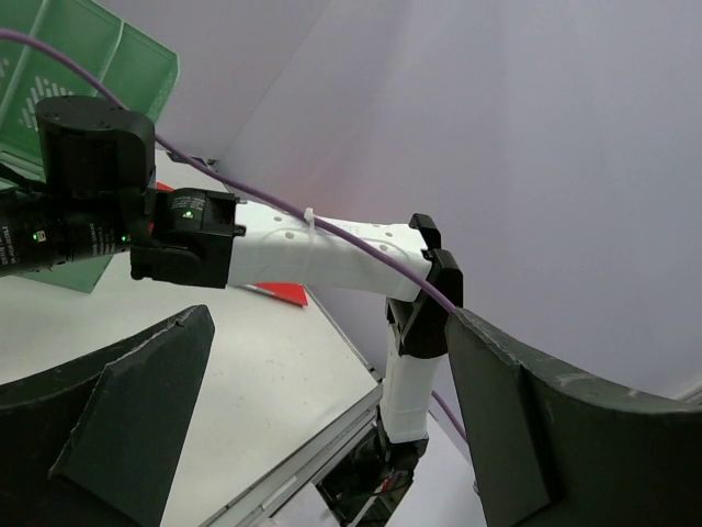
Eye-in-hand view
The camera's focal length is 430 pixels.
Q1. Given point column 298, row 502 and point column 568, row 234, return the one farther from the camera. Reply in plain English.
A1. Looks like point column 568, row 234.

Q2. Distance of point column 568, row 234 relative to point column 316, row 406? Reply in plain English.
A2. I'd say 54.7 cm.

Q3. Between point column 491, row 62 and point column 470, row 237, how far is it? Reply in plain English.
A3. I get 33.5 cm.

